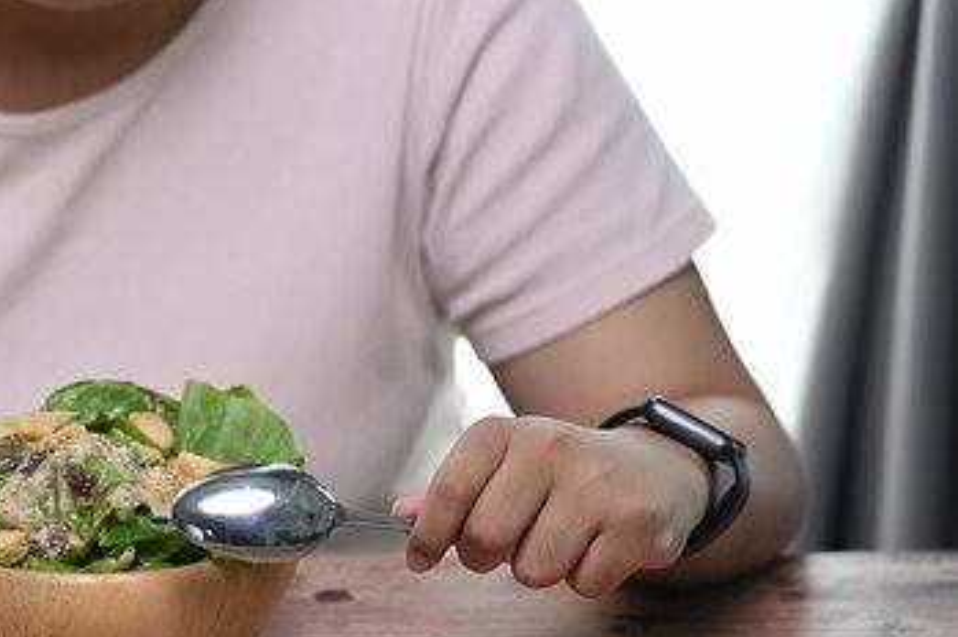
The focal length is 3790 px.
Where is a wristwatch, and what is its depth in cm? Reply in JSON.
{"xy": [712, 457], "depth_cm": 158.1}
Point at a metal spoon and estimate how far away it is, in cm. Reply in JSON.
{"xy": [267, 512], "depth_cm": 144.4}
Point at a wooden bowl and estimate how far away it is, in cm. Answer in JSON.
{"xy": [86, 632], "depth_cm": 144.4}
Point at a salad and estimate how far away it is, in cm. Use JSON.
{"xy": [72, 479], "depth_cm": 145.2}
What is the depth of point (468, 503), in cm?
148.5
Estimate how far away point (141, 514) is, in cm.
146.1
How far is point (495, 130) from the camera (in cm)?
181.7
